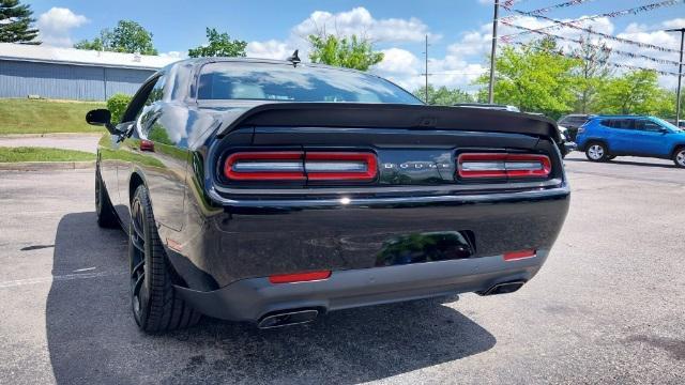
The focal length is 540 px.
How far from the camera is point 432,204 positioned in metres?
2.25

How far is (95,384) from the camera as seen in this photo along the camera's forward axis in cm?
231

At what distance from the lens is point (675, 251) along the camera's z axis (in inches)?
199

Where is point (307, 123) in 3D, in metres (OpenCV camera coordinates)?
(-0.14, -0.27, 2.12)

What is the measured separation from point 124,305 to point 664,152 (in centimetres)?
1706

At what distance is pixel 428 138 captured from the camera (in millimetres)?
2307

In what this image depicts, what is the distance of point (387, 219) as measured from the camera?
2.17 metres

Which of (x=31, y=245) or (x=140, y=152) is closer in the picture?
(x=140, y=152)

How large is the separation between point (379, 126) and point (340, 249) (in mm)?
533

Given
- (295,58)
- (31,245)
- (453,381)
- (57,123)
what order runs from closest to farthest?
(453,381) → (295,58) → (31,245) → (57,123)

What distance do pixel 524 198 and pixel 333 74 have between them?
1652 millimetres

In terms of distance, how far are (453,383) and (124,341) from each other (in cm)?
164

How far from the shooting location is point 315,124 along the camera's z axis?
213 centimetres

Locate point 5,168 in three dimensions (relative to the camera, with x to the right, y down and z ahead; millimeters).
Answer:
(-6417, -459, 10203)

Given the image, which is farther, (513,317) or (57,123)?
(57,123)

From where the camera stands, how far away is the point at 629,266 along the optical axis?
448 cm

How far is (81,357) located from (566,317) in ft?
8.87

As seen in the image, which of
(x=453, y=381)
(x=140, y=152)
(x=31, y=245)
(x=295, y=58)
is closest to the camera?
(x=453, y=381)

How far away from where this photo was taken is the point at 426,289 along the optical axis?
93.1 inches

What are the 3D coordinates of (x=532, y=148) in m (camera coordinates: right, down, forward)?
(0.93, -0.22, 2.62)

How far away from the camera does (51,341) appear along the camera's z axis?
2719 millimetres

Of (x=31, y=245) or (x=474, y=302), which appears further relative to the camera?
(x=31, y=245)

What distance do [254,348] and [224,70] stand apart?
1633 millimetres
